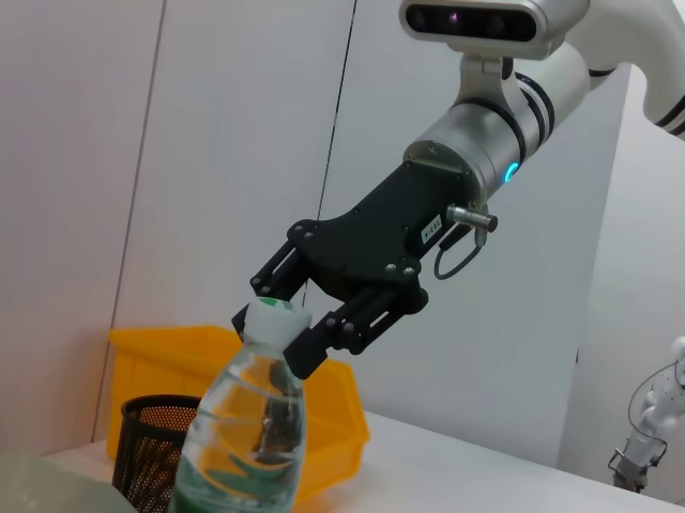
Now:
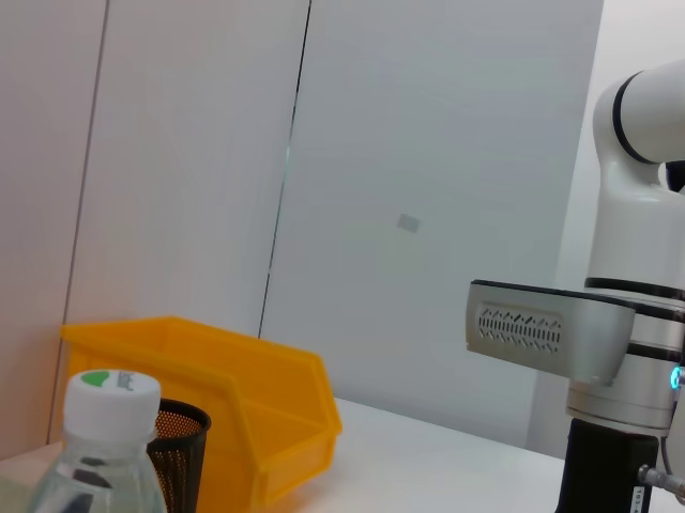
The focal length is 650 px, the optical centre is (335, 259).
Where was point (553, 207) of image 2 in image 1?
[586, 229]
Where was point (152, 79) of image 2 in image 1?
[199, 102]
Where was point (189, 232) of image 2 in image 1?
[230, 246]
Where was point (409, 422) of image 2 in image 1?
[438, 437]
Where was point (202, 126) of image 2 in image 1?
[245, 146]
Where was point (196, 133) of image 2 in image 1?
[238, 152]
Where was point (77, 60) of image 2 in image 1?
[131, 84]
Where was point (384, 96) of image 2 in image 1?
[420, 118]
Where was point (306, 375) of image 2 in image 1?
[336, 384]
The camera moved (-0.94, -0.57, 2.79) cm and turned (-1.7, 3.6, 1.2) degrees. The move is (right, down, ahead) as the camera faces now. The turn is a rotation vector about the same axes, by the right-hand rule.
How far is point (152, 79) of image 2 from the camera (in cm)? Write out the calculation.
Match in image 1: (199, 102)
Lens distortion: small
Without the rotation = (199, 102) rotated by (1.7, -3.6, -1.2) degrees = (151, 82)
Shift in y = 82 - 79 = 3 px, too small to triangulate
Depth by eye ~ 65.3 cm
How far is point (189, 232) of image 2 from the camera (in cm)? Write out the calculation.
Match in image 1: (230, 246)
Lens distortion: small
Without the rotation = (230, 246) rotated by (1.7, -3.6, -1.2) degrees = (187, 229)
Shift in y = 229 - 232 = -3 px, too small to triangulate
Depth by eye ~ 76.0 cm
